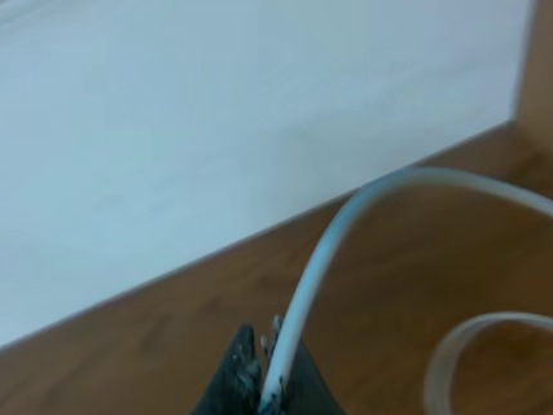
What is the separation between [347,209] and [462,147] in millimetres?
180

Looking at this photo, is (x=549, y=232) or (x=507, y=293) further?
(x=549, y=232)

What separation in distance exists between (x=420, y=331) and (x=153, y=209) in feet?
1.049

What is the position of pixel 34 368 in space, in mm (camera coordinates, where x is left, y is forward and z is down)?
(316, 527, 211)

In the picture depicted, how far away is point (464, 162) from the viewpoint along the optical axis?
1.860 ft

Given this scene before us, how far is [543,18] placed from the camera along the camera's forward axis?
0.457 metres

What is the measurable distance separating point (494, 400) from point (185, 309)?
0.346 metres

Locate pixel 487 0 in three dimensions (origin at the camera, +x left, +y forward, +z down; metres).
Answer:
(-0.214, 0.438, -0.210)

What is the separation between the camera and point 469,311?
0.444 m

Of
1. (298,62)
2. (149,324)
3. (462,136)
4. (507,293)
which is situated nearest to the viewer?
(298,62)

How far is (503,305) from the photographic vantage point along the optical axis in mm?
440

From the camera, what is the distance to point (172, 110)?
406mm

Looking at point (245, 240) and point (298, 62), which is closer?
point (298, 62)

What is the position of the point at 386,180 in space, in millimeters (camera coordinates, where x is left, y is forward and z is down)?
(-147, 576, -36)

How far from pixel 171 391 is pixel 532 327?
382mm

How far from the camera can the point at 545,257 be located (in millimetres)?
461

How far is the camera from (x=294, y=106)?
449mm

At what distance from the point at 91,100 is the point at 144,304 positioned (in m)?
0.286

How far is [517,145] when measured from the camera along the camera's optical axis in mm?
561

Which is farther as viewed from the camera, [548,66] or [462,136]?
[462,136]

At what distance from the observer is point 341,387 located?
1.399ft

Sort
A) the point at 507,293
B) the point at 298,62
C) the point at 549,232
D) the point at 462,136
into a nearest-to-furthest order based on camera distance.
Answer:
1. the point at 298,62
2. the point at 507,293
3. the point at 549,232
4. the point at 462,136

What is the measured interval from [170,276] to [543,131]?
50.6 cm
